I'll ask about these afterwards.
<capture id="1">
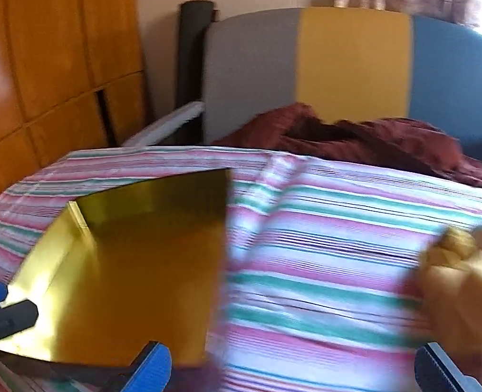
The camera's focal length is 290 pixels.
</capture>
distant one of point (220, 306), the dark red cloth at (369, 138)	The dark red cloth at (369, 138)
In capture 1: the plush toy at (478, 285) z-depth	143mm
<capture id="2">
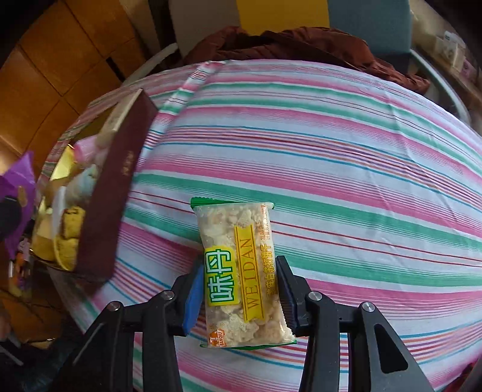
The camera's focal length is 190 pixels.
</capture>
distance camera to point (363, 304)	63mm
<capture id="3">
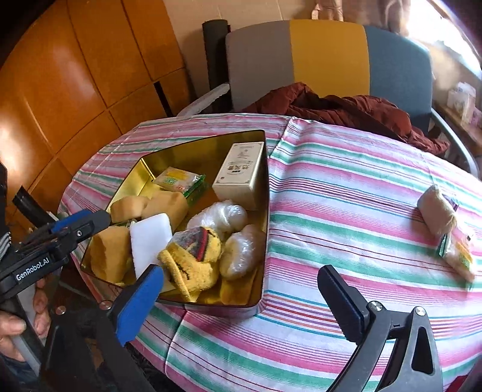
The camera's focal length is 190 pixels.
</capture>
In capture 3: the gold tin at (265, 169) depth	238mm
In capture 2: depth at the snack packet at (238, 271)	104mm
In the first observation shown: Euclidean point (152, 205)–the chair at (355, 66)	800mm
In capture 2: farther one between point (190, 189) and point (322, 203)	Point (190, 189)
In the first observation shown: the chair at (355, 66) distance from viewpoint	865mm
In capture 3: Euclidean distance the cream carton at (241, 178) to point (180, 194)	97mm
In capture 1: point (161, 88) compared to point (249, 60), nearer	Point (249, 60)
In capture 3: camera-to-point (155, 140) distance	525mm
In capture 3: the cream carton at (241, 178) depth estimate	227mm
